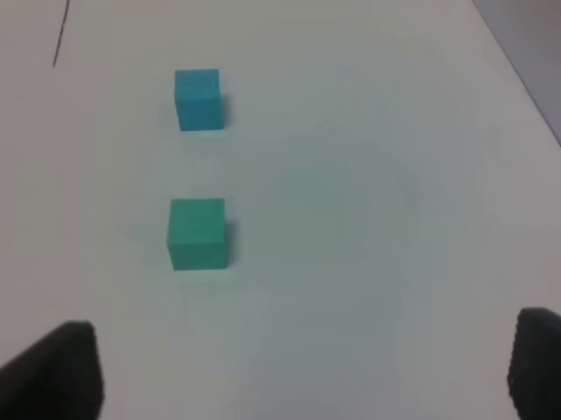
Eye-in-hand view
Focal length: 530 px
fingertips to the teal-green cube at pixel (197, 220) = 0.28 meters
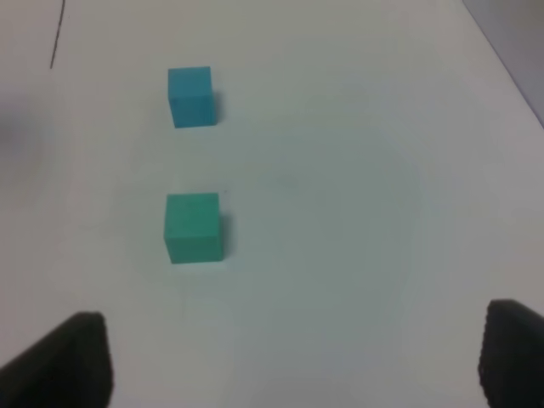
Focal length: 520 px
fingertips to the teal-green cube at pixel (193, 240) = 0.27 meters
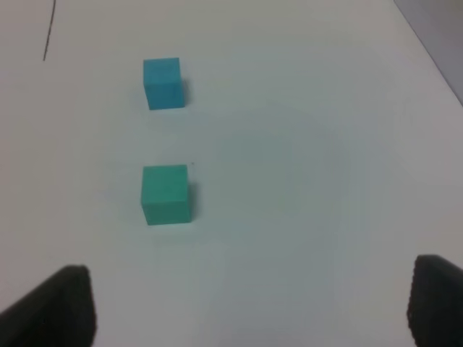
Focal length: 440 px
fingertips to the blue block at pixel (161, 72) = 0.40 meters
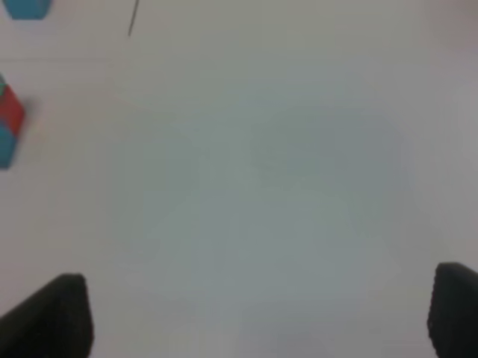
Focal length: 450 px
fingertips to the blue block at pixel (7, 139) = 0.42 meters
